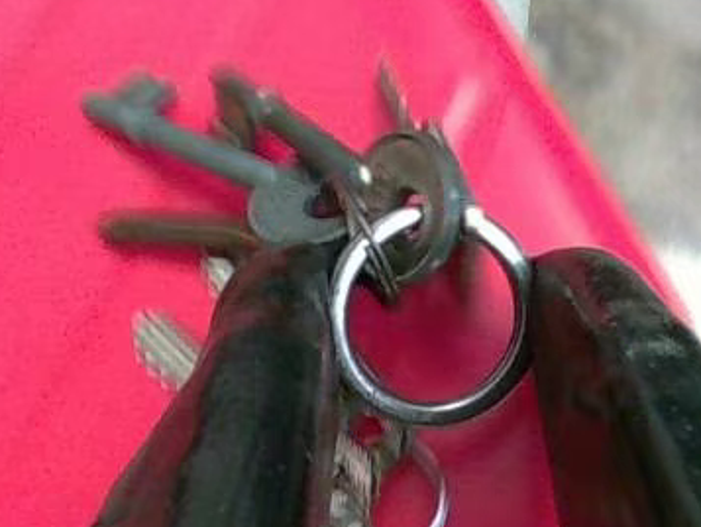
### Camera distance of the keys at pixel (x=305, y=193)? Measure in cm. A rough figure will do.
About 11 cm

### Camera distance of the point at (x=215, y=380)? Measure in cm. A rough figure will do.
About 7 cm

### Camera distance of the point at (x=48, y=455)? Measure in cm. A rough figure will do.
About 11 cm

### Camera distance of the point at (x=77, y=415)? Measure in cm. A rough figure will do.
About 11 cm

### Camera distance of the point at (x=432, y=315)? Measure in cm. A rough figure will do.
About 11 cm

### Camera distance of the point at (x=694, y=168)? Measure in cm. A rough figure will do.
About 61 cm

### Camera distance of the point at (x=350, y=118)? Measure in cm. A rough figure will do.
About 12 cm

